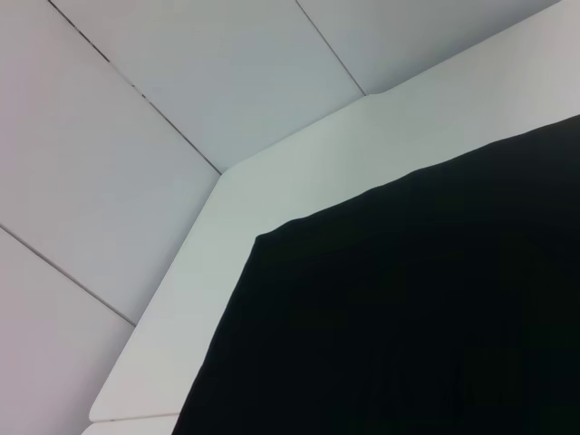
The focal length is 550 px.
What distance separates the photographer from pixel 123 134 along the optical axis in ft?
3.379

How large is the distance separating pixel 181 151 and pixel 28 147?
29.9 cm

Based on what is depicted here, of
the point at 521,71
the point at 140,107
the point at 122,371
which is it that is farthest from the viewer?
the point at 140,107

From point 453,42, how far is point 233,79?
1.258 ft

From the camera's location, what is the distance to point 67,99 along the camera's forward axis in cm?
96.1

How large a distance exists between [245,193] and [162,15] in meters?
0.333

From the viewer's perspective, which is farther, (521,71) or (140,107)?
(140,107)

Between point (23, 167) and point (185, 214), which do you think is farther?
point (185, 214)

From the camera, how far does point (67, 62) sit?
3.190 ft

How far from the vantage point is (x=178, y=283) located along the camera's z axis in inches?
37.38

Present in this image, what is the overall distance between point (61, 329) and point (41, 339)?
0.033 meters

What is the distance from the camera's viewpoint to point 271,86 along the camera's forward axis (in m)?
0.980

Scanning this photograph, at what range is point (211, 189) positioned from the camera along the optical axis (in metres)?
1.154

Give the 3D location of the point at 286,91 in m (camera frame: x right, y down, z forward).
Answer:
(-0.016, -0.228, 0.977)

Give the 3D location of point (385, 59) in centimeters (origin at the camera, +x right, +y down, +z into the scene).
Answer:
(14.4, -25.5, 88.0)

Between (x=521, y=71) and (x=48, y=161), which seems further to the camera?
(x=48, y=161)

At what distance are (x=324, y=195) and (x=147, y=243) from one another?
392mm

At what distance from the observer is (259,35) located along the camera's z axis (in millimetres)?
909

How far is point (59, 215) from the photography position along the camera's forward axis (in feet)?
2.990

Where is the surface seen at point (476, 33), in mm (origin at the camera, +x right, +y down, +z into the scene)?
(264, -272, 811)

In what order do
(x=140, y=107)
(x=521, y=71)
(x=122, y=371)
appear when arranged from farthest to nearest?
(x=140, y=107) > (x=122, y=371) > (x=521, y=71)

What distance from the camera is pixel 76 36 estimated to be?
0.994 metres

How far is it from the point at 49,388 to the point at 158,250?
29.8cm
